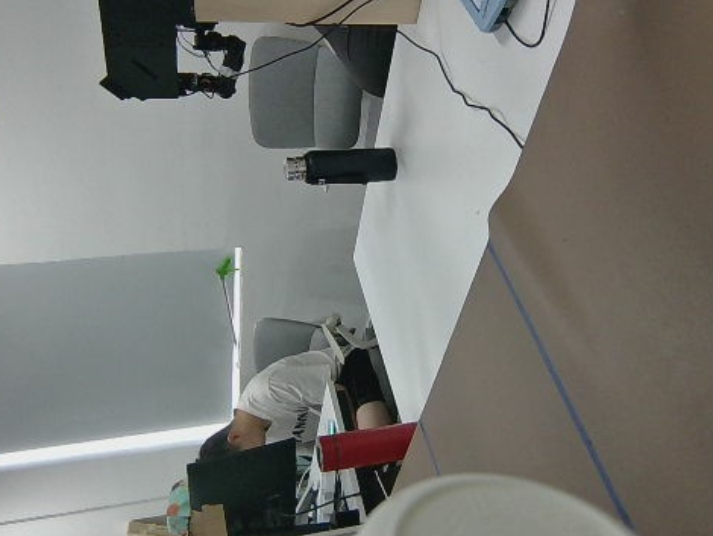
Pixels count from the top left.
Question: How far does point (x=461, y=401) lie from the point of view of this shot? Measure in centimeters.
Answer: About 94.1 cm

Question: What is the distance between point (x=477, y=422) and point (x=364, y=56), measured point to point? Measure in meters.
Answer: About 0.925 m

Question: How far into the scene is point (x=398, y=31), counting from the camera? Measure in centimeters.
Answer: About 136.7 cm

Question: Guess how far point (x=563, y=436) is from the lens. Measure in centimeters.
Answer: About 69.5 cm

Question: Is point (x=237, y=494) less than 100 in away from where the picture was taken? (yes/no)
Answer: Yes

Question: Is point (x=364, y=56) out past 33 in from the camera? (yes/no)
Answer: Yes

